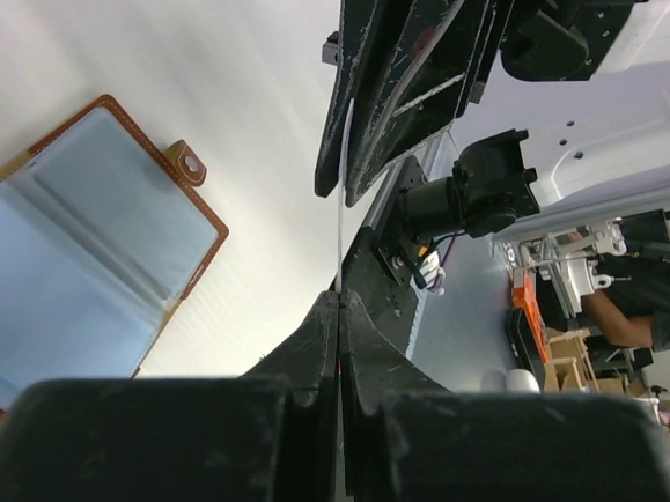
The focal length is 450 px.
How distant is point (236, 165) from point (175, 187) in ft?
0.217

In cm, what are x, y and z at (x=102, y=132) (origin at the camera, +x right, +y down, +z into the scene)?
(-11.8, -6.0, 22.7)

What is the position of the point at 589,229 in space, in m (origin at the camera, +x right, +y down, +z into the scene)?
(0.499, -0.042, 0.877)

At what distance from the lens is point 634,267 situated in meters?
1.314

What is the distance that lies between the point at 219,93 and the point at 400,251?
24.7 centimetres

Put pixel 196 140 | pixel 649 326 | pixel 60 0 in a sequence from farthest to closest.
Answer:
pixel 649 326 > pixel 196 140 > pixel 60 0

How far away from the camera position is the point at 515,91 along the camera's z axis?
2.241ft

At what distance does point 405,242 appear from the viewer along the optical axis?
1.614 feet

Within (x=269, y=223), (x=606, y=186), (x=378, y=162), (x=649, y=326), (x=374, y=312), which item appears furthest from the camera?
(x=649, y=326)

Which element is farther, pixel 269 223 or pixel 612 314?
pixel 612 314

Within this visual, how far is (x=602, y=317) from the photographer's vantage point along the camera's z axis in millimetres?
1392

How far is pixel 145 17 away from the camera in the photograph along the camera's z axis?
0.274 metres

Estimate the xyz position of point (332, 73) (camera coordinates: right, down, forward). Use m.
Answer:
(-0.002, -0.185, 0.467)

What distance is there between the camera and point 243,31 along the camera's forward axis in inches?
13.94

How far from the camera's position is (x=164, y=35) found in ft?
0.933

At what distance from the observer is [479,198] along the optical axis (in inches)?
17.24

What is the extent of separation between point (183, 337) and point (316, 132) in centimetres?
23.7

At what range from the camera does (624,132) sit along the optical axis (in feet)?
1.257

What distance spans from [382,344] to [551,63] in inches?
9.41

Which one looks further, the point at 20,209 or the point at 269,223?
the point at 269,223

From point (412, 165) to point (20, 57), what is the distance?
1.439 feet

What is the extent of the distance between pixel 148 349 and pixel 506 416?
22.1cm

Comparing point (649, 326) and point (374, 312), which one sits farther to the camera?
point (649, 326)
